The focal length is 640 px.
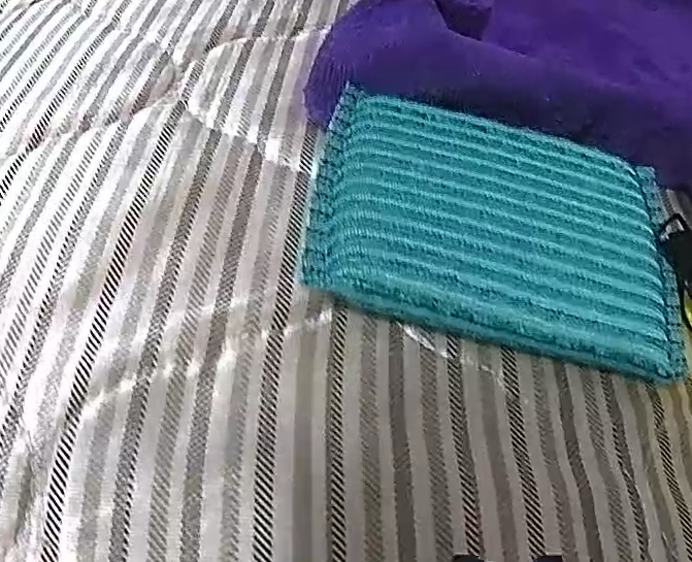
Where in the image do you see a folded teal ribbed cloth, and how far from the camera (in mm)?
(493, 243), 173 mm

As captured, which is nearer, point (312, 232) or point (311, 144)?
point (312, 232)

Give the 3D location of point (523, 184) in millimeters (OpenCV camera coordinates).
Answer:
(54, -32, 194)

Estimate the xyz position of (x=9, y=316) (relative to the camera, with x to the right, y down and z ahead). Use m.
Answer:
(-0.092, 0.004, 0.155)

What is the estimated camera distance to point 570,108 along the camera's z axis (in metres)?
0.210

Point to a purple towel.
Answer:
(616, 47)

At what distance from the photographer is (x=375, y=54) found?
0.204 m

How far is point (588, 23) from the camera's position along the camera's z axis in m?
0.317

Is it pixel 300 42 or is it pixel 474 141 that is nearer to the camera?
pixel 474 141

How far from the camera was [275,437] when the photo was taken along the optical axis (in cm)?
14.6

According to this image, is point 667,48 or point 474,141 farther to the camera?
point 667,48

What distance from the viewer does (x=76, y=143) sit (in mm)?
197

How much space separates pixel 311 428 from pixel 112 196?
96 millimetres

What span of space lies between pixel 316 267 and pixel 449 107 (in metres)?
0.085

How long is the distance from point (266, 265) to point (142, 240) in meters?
0.037

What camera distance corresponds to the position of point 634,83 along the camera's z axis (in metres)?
0.285

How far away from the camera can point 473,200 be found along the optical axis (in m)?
0.184

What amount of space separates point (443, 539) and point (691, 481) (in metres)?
0.081

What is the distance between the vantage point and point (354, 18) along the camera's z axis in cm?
20.9
